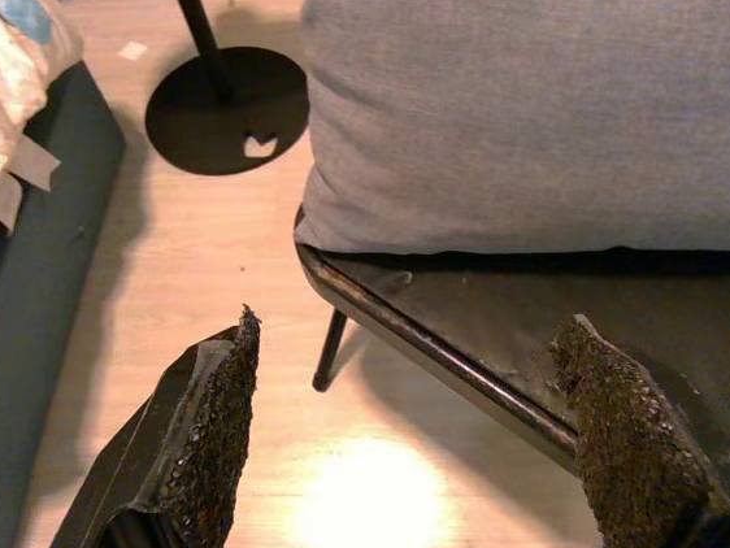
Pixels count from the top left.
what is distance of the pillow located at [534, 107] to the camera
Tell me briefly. Along the camera's viewing axis, the pillow located at [534, 107] is 10.1 inches out.
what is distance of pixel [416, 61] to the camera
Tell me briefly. Along the camera's viewing axis, pixel [416, 61] is 10.2 inches out.
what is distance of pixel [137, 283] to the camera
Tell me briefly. Along the camera's viewing axis, pixel [137, 283] is 33.6 inches out.
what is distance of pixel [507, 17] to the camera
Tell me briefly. Along the camera's viewing axis, pixel [507, 17] is 9.3 inches out.
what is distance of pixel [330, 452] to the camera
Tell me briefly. Along the camera's viewing axis, pixel [330, 452] is 28.0 inches out.
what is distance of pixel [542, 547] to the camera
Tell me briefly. Along the camera's viewing axis, pixel [542, 547] is 25.3 inches out.
